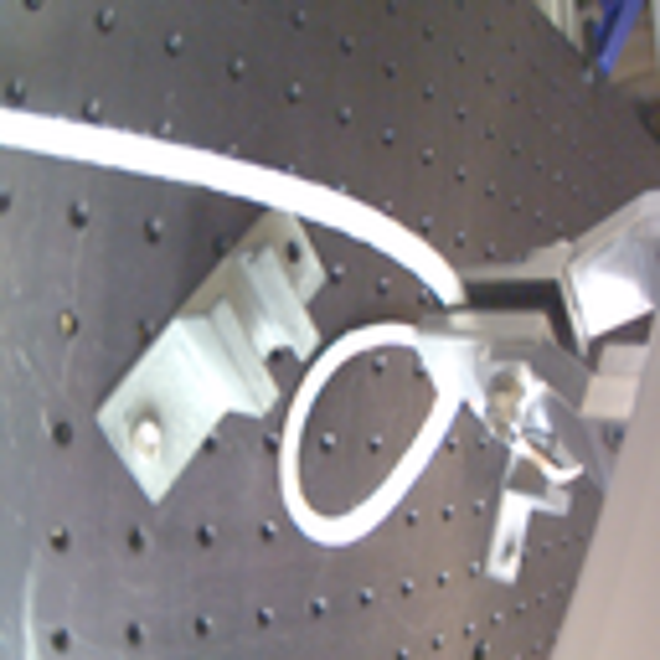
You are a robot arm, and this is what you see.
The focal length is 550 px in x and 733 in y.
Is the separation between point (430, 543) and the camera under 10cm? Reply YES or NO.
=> NO.
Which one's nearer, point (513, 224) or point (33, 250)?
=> Point (33, 250).
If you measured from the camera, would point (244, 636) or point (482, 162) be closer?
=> Point (244, 636).
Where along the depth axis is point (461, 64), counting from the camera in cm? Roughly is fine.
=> 26cm.
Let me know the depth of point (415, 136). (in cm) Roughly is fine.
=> 24cm.
